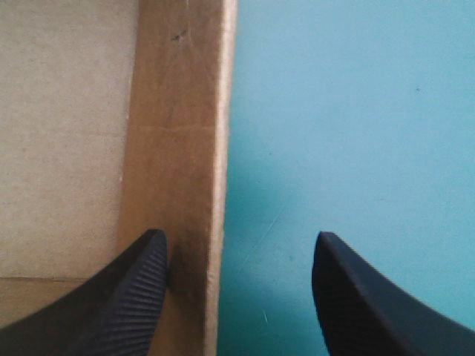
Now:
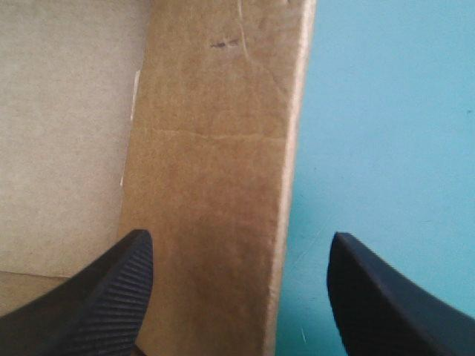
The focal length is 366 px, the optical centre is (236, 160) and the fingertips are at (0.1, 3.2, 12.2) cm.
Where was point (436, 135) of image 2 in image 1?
[385, 113]
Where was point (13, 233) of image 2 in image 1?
out of view
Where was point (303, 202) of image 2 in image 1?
[260, 187]
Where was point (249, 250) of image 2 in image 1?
[192, 237]
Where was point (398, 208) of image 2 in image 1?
[352, 188]
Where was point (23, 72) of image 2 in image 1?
out of view
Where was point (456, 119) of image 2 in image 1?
[404, 97]
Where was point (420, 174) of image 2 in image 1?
[372, 153]
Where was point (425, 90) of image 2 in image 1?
[373, 69]
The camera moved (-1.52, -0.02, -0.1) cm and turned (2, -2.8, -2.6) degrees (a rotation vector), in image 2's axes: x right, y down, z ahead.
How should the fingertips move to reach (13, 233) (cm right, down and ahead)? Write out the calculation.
In image 1: out of view, so can't triangulate
Depth by eye ≈ 20.0 cm
Right of the camera ≈ -12.0 cm
Down from the camera ≈ 3.9 cm
Offset = (right, down, depth) - fingertips = (-12.0, 3.9, 20.0) - (0.1, 3.2, 12.2) = (-12.1, 0.7, 7.8) cm
Between the fingers? no
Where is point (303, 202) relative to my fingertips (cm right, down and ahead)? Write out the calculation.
In image 1: (260, 187)
Lens distortion: small
With the camera's turn undone = (260, 187) rotated by (-2, 2.8, 2.6) degrees = (277, 202)
Shift in x = 277 - 303 = -26 px
Pixels from centre = 277 - 236 = 41 px
Depth = (focal length · move right - pixels from centre · move ahead) / shift = (366 · (-1.52) - 41 · (-0.1)) / (-26) = (-556.32 - (-4.1)) / (-26) = -552.22 / (-26) = 21.2 cm
Right of the camera = (x - centre x) · depth / focal length = (303 - 236) · 21.2 / 366 = 3.9 cm
Down from the camera = (y - centre y) · depth / focal length = (202 - 160) · 21.2 / 366 = 2.4 cm
Offset = (right, down, depth) - fingertips = (3.9, 2.4, 21.2) - (0.1, 3.2, 12.2) = (3.8, -0.8, 9.0) cm
Between the fingers? no
